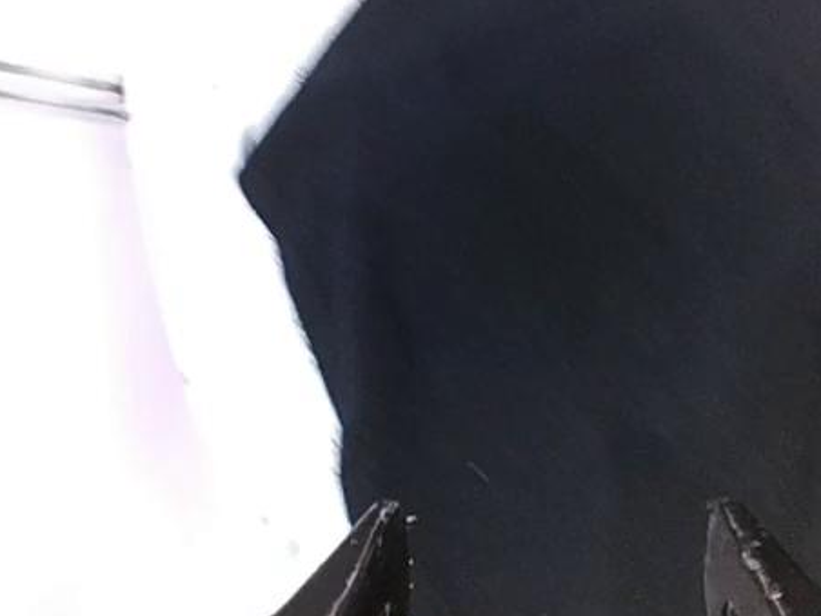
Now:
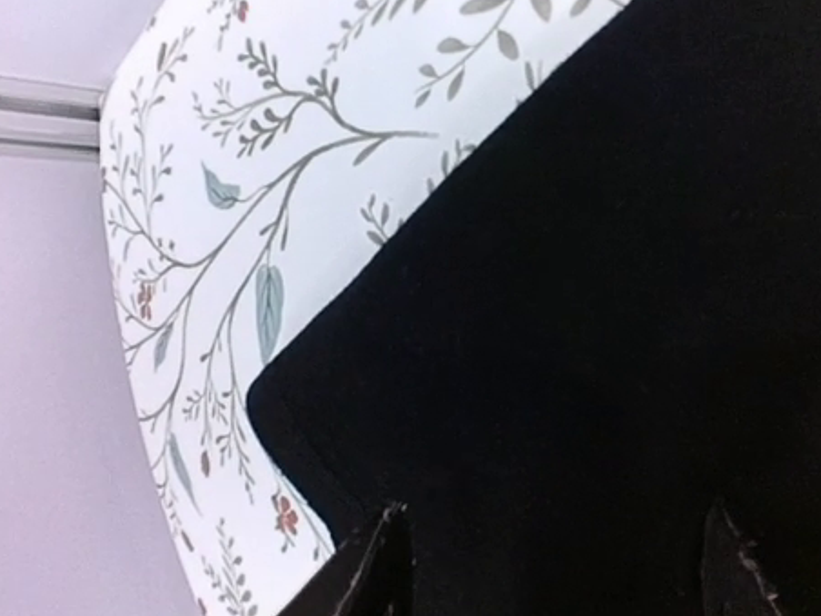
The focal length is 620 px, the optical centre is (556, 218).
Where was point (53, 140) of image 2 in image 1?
[83, 103]
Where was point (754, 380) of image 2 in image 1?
[415, 69]
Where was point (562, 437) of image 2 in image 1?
[355, 118]
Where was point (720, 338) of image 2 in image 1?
[403, 58]
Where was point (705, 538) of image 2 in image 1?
on the gripper
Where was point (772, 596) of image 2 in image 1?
on the gripper
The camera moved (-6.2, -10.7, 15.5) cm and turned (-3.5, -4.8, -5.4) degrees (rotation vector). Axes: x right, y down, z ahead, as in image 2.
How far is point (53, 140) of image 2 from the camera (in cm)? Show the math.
In image 1: (83, 103)
Lens distortion: too large to triangulate
Depth by eye ≈ 25.1 cm
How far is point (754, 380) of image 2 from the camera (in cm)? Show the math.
In image 1: (415, 69)
Lens distortion: too large to triangulate
Depth by eye ≈ 9.2 cm
